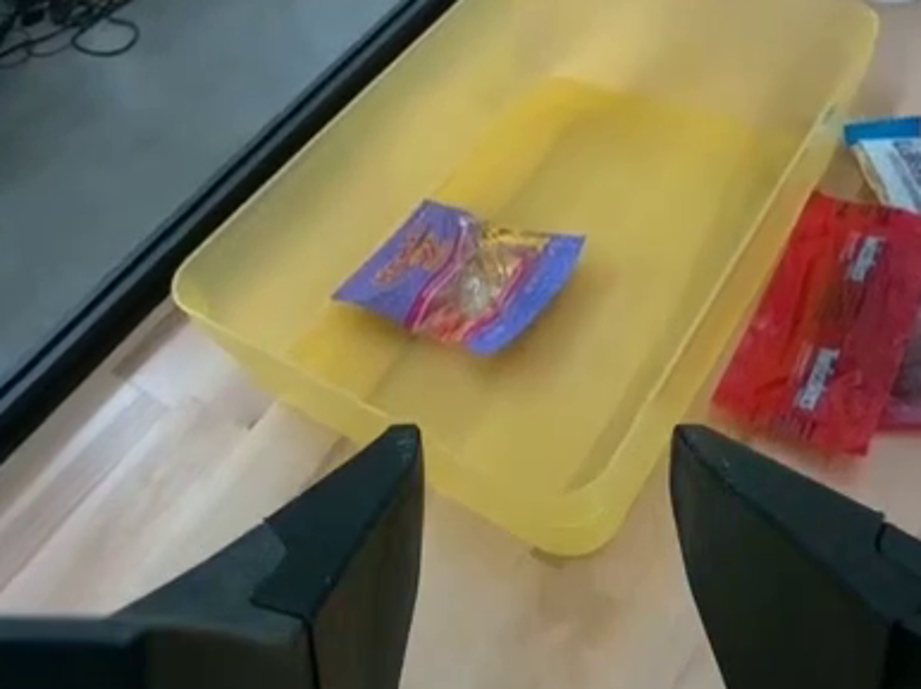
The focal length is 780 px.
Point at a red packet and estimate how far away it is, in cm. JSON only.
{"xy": [814, 365], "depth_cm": 27.8}
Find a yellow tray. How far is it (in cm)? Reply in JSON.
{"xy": [607, 108], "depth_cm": 40.6}
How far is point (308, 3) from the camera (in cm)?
227.4
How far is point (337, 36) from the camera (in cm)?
212.3
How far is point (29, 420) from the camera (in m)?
0.347
